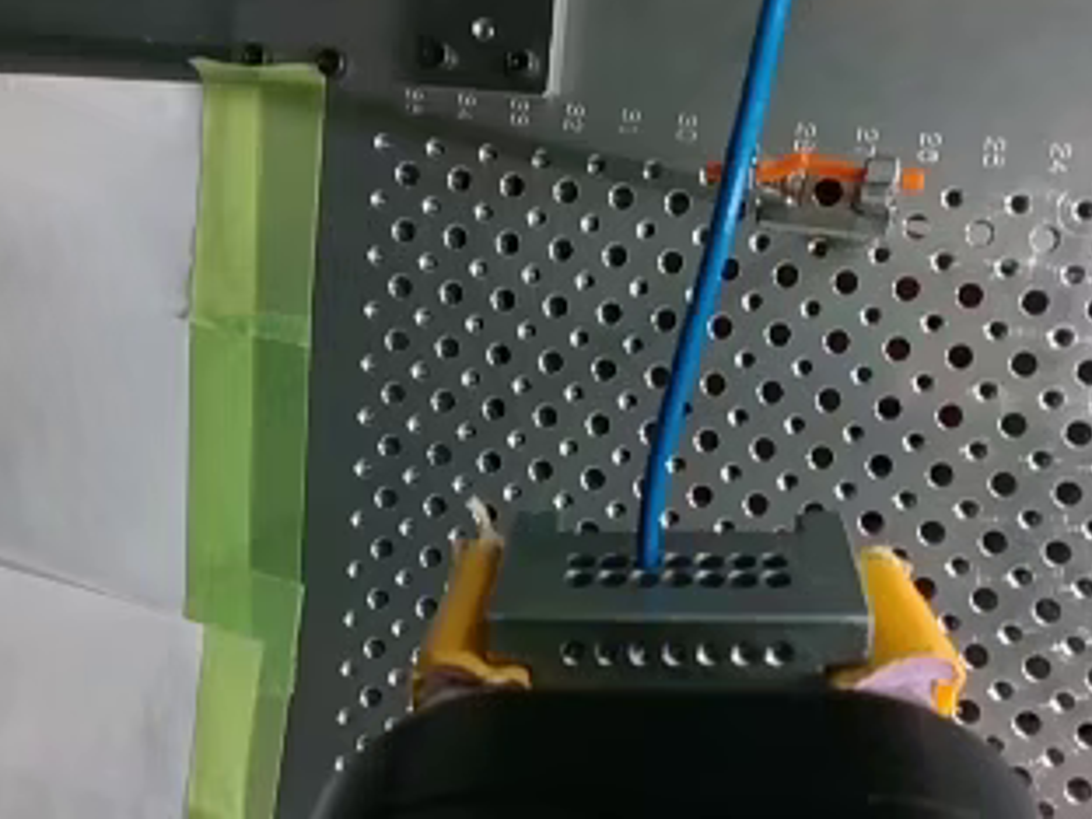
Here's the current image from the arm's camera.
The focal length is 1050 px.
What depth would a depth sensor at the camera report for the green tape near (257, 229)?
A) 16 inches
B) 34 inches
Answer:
A
